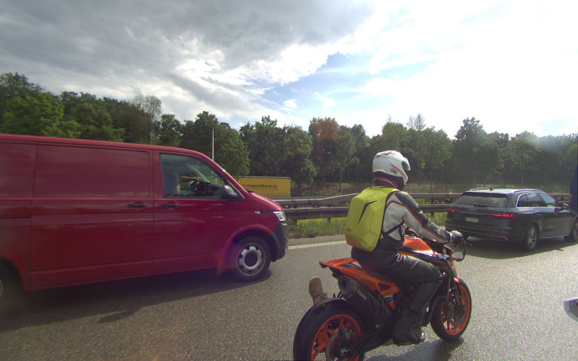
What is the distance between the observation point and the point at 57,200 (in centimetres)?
326

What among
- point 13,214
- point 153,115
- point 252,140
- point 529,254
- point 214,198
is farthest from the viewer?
point 252,140

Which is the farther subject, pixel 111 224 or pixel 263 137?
pixel 263 137

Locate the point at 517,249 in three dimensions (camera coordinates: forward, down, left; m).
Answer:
(6.83, 1.48, -5.21)

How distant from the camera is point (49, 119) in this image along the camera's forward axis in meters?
28.1

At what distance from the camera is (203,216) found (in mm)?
4013

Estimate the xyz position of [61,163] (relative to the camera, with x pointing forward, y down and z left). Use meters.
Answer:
(3.35, -0.21, 2.59)

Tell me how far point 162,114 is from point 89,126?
16.1 meters

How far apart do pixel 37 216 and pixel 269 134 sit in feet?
205

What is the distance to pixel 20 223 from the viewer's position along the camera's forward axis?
3071 millimetres

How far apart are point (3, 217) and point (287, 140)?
2253 inches

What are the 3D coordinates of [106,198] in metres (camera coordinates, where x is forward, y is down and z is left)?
(3.47, 0.18, 2.16)

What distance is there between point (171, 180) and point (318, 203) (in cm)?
374

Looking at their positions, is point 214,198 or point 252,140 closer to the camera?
point 214,198

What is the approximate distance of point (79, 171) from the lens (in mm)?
3417

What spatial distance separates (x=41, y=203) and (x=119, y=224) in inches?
30.1

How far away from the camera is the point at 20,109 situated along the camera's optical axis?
26959 millimetres

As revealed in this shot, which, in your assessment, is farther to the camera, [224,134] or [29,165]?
[224,134]

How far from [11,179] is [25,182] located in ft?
0.36

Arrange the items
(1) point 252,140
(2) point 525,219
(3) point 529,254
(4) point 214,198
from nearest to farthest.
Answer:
(4) point 214,198 < (3) point 529,254 < (2) point 525,219 < (1) point 252,140

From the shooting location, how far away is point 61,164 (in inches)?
132

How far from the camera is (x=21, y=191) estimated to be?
3.14 metres

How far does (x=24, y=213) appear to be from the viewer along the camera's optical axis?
10.3ft
